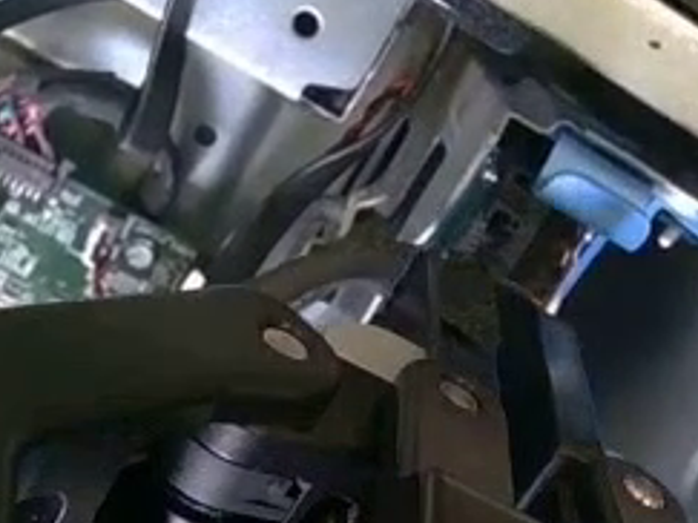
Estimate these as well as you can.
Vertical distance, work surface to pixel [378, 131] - 0.100 m
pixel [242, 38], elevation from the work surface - 0.093 m
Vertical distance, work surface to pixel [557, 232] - 0.147 m
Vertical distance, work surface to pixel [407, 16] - 0.095 m
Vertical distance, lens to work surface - 0.304 m
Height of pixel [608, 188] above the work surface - 0.155 m
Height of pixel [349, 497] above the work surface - 0.208 m
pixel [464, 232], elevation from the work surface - 0.146 m
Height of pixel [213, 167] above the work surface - 0.000 m
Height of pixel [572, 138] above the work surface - 0.150 m
